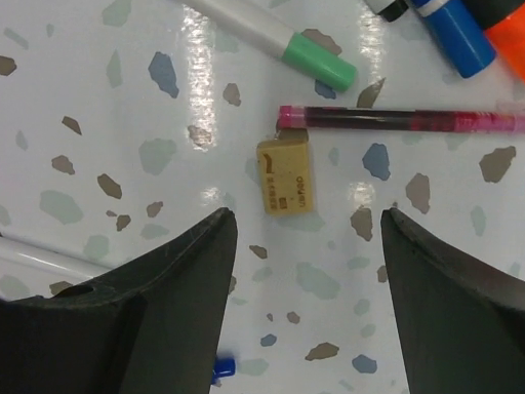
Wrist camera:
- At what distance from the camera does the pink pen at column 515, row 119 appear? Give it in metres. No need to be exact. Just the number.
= 0.17
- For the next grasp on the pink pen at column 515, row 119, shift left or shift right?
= right
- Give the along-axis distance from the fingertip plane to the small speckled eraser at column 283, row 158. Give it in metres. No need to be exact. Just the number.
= 0.03
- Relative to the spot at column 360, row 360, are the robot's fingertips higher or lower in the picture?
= higher
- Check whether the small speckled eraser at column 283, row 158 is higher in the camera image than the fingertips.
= yes
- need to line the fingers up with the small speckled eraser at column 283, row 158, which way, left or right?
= left
